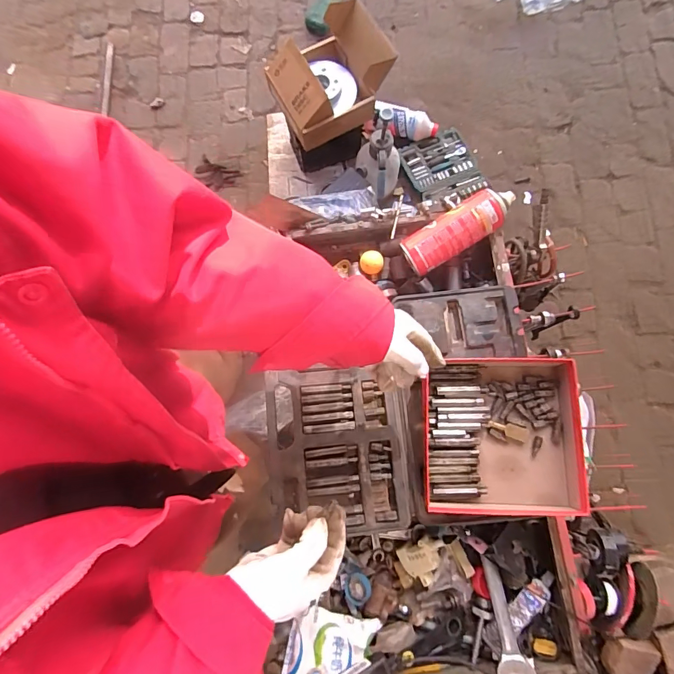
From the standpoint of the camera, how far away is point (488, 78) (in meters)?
1.595

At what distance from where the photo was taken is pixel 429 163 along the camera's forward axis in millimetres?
1477

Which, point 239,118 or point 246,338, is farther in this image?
point 239,118

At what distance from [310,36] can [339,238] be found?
1304 millimetres

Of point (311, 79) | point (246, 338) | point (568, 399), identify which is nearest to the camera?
point (246, 338)

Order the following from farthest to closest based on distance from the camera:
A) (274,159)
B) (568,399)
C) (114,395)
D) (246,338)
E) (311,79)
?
(274,159) → (311,79) → (568,399) → (246,338) → (114,395)

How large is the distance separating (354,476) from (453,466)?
0.457 feet

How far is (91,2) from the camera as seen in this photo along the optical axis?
5.063 ft

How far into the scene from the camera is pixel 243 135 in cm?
151.7

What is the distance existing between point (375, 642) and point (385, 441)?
275mm

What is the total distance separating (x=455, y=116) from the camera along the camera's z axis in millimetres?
1509

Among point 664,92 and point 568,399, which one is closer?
point 568,399

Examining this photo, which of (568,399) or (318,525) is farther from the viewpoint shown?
(568,399)

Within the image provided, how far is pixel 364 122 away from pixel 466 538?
4.014 feet

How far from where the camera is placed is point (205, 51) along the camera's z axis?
1521 mm

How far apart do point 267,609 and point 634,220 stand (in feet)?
5.372

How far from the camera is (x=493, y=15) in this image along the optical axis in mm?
1618

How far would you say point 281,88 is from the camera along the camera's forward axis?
1226mm

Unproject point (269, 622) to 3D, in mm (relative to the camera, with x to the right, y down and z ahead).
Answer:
(-61, 260, 376)

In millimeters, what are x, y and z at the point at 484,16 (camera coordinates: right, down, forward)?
(582, -1267, 1634)

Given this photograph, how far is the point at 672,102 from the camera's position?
60.06 inches

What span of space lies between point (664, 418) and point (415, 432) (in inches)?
43.95

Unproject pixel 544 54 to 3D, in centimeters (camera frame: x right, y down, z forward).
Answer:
(79.1, -107.4, 157.4)
